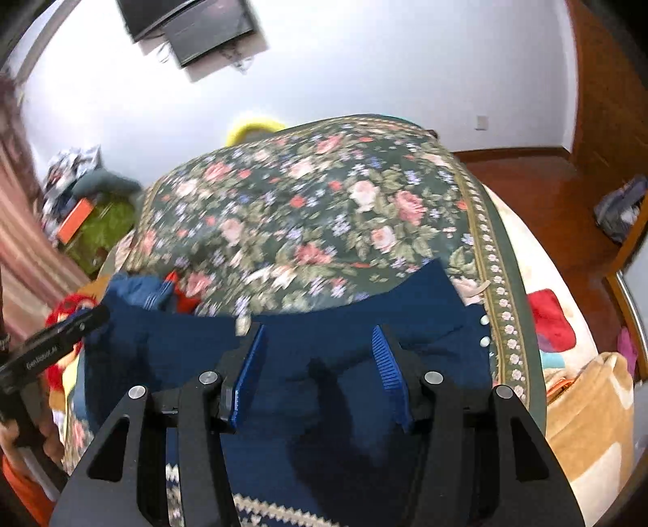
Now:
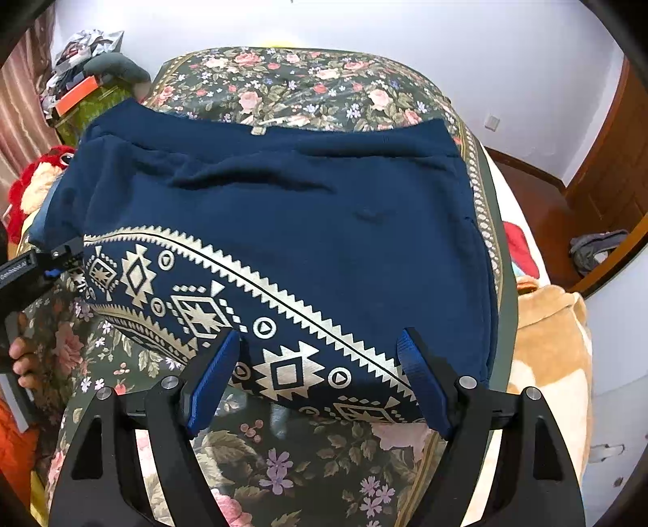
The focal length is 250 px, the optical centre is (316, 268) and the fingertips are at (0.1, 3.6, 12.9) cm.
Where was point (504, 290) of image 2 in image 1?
[532, 397]
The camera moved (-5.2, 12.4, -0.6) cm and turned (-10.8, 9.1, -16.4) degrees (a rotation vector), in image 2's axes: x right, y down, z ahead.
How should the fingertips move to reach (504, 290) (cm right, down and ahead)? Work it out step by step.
In image 1: (532, 397)
Lens distortion: too large to triangulate
Depth: about 18.5 cm
Right of the camera: about 17.8 cm
Down from the camera: about 2.1 cm
From the fingertips = (right, down, depth) - fingertips = (17.8, 2.1, 18.5) - (0.1, 3.6, 12.9) = (17.7, -1.5, 5.6) cm
Between the fingers? no
